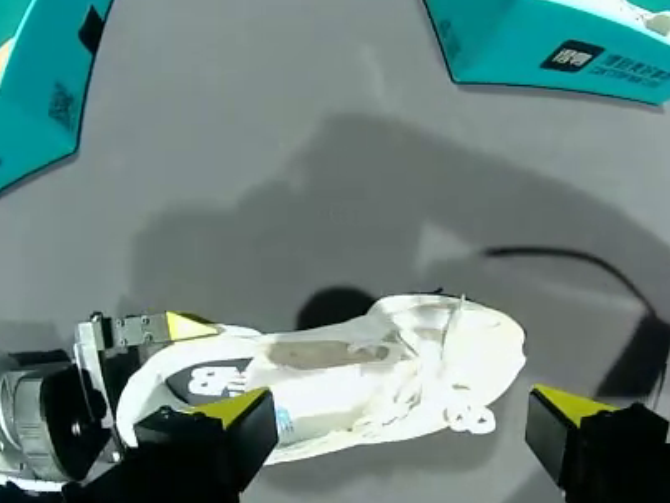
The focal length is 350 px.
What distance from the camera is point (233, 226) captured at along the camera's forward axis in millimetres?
288

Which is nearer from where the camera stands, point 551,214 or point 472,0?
point 472,0

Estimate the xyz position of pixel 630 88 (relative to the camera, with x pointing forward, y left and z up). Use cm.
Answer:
(29.3, -35.9, 21.9)

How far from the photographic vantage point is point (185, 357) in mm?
203

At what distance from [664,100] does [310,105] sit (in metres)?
0.497

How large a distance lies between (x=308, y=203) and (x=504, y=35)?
22.0 cm

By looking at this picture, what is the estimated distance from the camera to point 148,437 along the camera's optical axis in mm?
68

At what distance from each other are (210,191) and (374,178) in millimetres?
143

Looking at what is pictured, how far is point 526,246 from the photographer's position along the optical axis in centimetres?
29.4

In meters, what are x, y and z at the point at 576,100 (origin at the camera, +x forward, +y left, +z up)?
(0.318, -0.274, 0.187)

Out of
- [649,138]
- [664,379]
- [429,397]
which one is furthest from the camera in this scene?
[649,138]

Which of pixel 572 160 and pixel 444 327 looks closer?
pixel 444 327

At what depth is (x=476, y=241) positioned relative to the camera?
292mm

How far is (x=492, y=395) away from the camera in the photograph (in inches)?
8.79

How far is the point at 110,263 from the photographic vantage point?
280 millimetres

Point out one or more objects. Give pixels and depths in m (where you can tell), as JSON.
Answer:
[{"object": "dark table", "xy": [361, 151], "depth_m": 0.299}, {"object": "beige shoe", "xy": [344, 367]}]

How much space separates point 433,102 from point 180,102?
245 millimetres

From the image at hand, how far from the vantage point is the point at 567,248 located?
295mm
